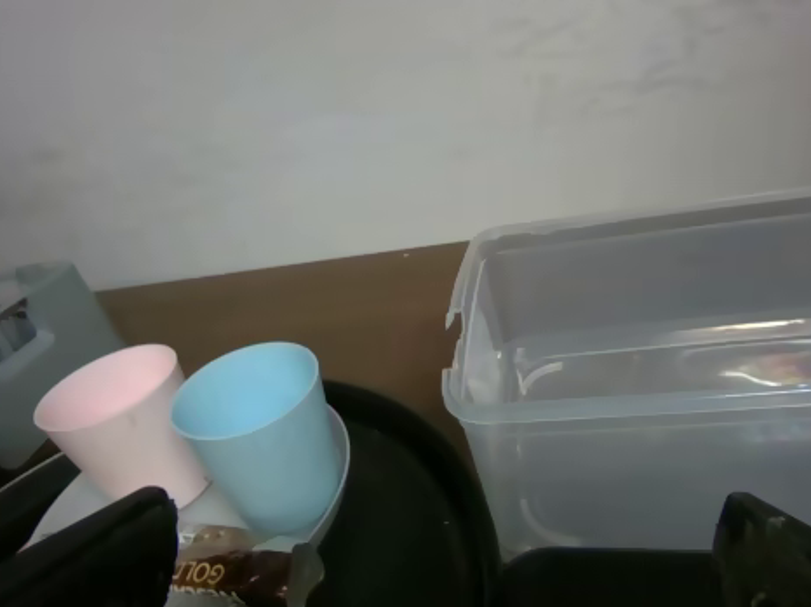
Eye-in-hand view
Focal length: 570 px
fingertips to the cup at pixel (244,388): 24.4 cm.
